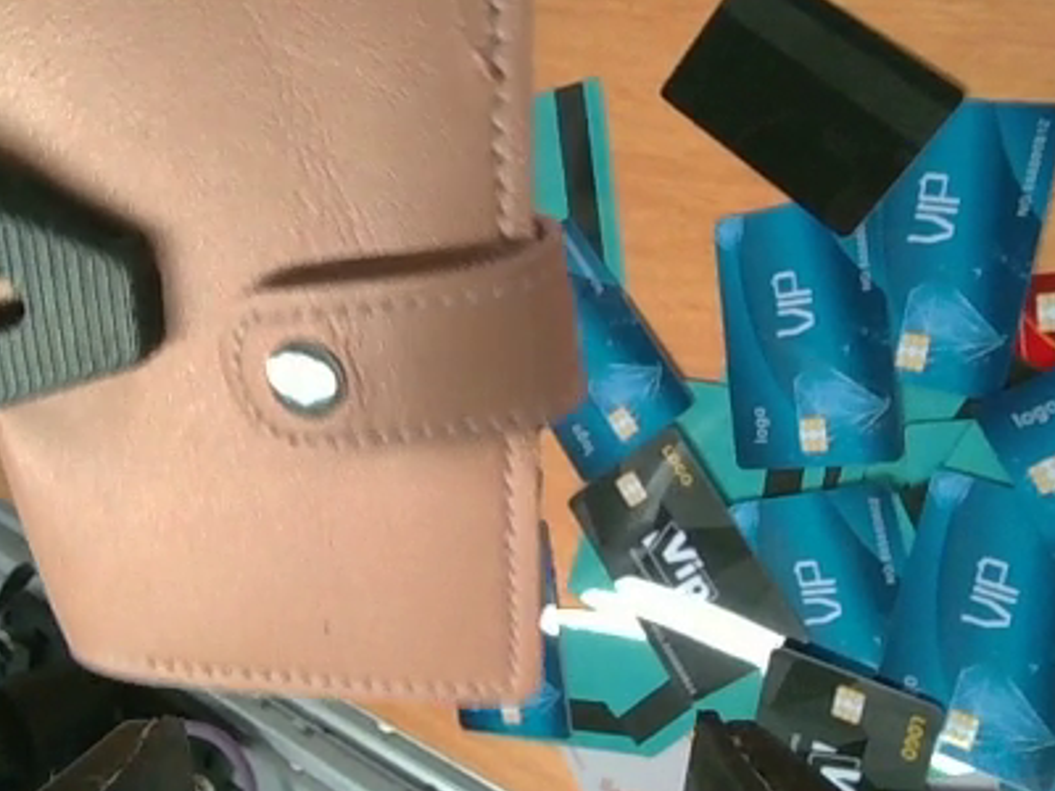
Input: A vertical line starts at the photo's centre and slides sideways. To cross the blue card at (813, 386) before reaching a side edge, which way should it slide, left or right?
Output: right
Input: If the camera wanted to lean toward the blue card at (813, 386), which way would it lean, right or left?
Output: right
